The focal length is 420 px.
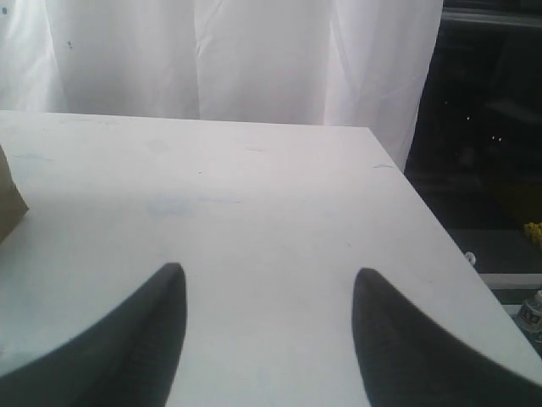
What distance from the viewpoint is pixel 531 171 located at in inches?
58.79

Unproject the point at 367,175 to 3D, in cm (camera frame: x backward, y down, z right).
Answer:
(-59.2, -1.3, 13.9)

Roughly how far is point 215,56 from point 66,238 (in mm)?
461

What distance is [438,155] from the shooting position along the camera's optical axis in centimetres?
145.4

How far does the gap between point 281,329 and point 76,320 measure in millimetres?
163

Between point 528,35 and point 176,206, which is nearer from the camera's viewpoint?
point 176,206

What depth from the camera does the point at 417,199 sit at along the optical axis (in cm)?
54.0

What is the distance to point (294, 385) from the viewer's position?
0.964 feet

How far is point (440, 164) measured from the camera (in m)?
1.472

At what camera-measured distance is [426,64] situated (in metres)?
0.800

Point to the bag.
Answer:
(8, 203)

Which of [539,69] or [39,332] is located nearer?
[39,332]

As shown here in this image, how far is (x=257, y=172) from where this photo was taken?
57.8 cm

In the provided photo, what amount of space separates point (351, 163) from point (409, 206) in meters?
0.129

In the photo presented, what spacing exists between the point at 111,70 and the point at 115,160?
254mm

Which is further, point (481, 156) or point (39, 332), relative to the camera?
point (481, 156)

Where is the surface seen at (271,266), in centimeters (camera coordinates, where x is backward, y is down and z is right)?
(-40.4, 7.9, 0.1)

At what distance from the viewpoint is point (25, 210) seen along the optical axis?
0.456 metres
